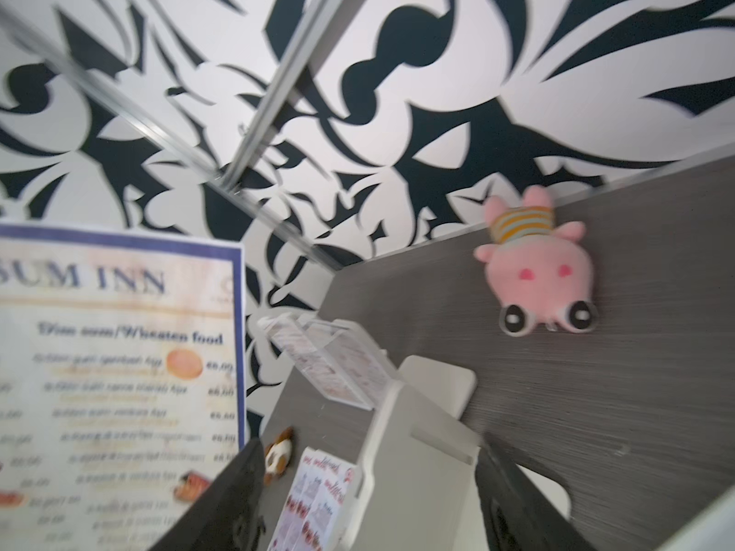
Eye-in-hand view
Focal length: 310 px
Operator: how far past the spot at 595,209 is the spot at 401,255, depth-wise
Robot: Around 327 mm
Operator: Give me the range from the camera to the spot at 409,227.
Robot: Around 730 mm
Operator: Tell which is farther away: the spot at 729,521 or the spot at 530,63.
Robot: The spot at 530,63
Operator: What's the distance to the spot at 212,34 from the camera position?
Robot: Around 528 mm
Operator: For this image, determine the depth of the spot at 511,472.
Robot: Around 74 mm
